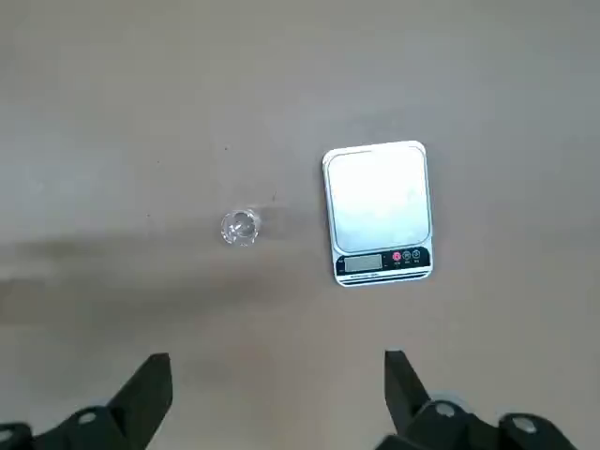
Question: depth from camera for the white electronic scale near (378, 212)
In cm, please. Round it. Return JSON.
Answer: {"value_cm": 51}

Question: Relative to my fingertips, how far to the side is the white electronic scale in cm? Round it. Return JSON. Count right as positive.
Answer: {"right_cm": 12}

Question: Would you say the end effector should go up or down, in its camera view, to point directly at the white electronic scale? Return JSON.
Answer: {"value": "up"}

